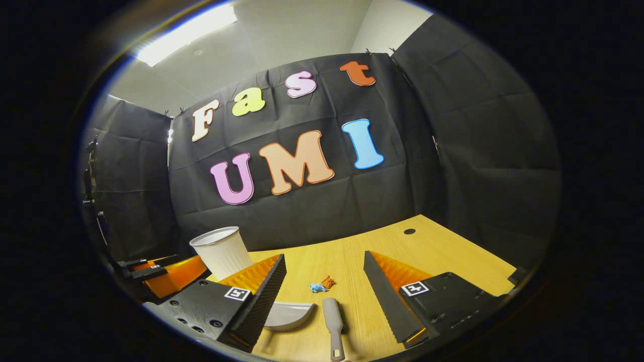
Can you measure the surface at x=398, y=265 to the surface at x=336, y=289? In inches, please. 17.4 inches
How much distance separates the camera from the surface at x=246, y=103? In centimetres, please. 90.1 centimetres
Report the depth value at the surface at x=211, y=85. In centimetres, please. 94.3 centimetres
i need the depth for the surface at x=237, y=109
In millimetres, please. 904 millimetres
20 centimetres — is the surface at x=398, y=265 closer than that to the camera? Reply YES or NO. YES
